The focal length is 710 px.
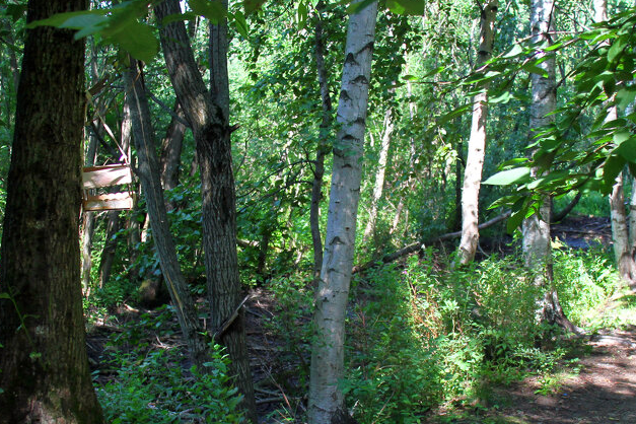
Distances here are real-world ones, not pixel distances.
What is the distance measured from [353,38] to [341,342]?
2.74 m

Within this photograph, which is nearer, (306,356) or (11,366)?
(11,366)

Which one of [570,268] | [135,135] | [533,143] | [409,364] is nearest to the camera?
[533,143]

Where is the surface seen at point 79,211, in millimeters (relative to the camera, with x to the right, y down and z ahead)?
(-955, 4, 2933)

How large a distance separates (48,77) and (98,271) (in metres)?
10.3

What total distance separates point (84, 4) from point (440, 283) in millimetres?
7033

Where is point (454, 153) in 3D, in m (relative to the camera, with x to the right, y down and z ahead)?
(2.12, -0.88, 11.03)

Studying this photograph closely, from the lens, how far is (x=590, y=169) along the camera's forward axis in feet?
8.05

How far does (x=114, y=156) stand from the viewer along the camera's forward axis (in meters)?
11.4

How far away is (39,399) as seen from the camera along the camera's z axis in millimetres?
2675

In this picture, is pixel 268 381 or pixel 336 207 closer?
pixel 336 207

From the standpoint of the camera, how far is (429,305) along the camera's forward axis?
8.22 metres

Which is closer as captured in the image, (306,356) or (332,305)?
(332,305)

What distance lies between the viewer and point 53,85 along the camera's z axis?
9.41 ft

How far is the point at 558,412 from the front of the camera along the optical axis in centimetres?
750

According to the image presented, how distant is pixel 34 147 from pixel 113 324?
8629 mm

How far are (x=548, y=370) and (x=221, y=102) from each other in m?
5.22

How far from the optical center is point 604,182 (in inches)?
83.0

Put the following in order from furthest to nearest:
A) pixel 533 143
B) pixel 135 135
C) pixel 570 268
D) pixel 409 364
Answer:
pixel 570 268
pixel 409 364
pixel 135 135
pixel 533 143

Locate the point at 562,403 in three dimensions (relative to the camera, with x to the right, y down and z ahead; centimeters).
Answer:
(276, 215, 777)

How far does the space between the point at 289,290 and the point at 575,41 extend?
5863 mm

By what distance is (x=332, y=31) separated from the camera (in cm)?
821

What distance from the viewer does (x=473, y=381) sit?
7875 millimetres
